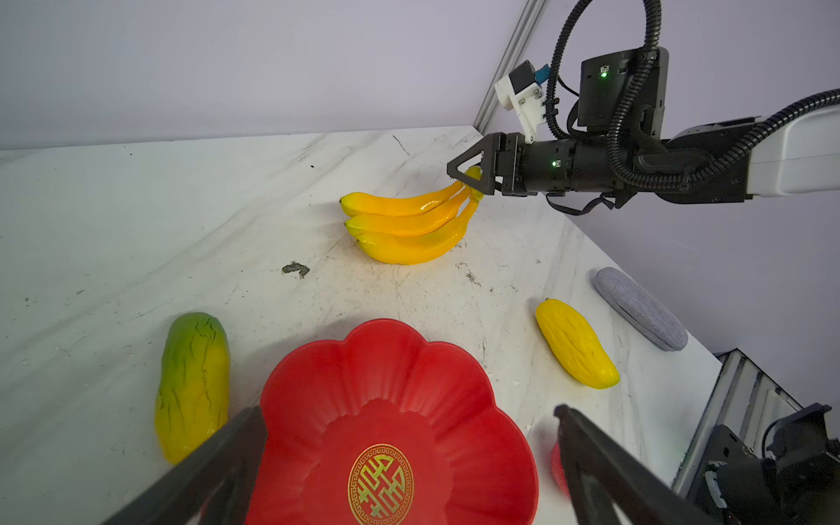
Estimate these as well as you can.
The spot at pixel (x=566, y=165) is 19 cm above the table.
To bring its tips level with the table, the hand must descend 22 cm.
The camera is 32 cm above the table.
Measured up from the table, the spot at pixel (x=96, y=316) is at 0 cm.
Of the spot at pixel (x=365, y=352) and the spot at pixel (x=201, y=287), the spot at pixel (x=201, y=287) is lower.
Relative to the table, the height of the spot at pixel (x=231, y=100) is 4 cm.
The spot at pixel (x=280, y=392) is 4 cm above the table.
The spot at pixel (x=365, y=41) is 14 cm above the table.
